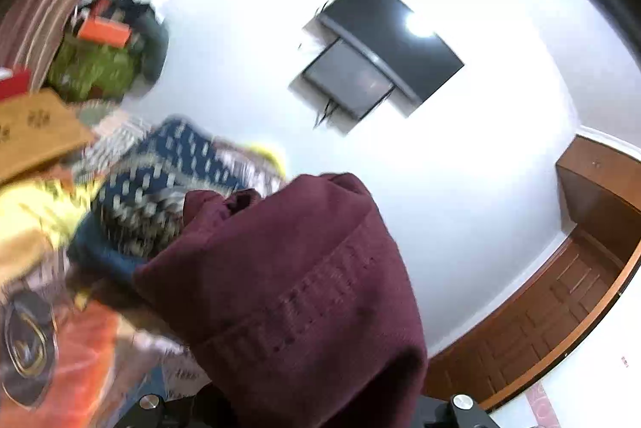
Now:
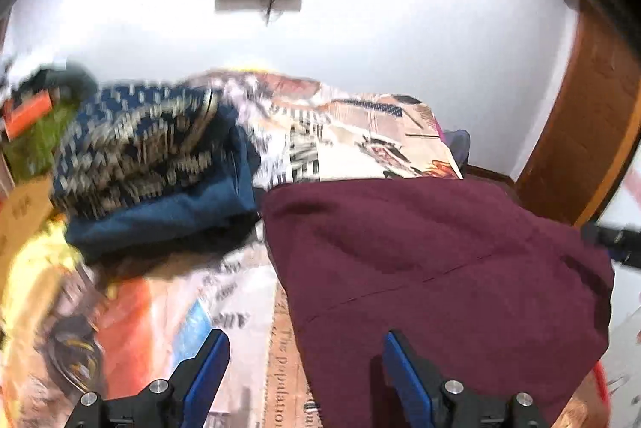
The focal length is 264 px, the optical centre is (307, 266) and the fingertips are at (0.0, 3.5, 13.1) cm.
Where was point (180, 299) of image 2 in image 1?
[143, 354]
